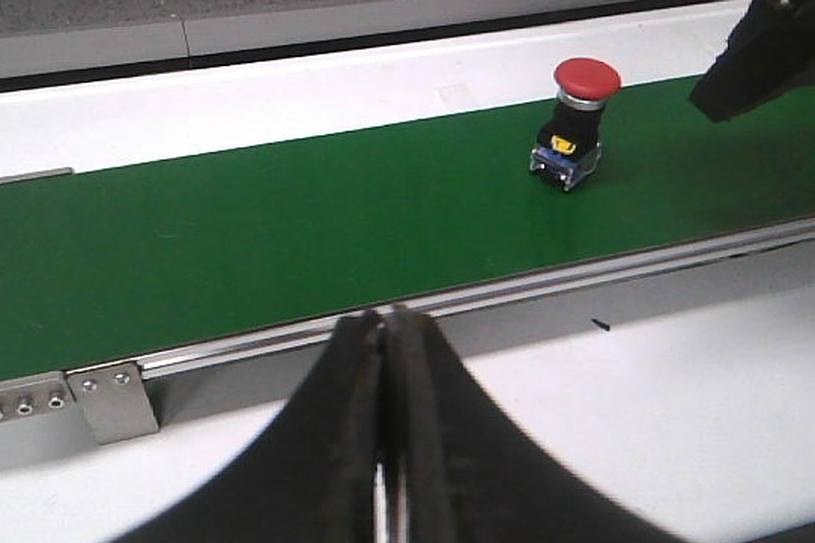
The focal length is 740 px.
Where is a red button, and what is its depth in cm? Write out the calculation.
Location: (584, 77)
Endpoints: (555, 78), (620, 78)
Size in pixels = 620 − 555 = 65 px
Real size ≈ 3.6 cm
Distance = focal length × real size / size in pixels = 740 × 3.6 / 65 = 41.0 cm
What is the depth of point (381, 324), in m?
0.119
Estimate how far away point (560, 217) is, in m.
0.447
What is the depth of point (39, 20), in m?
0.606
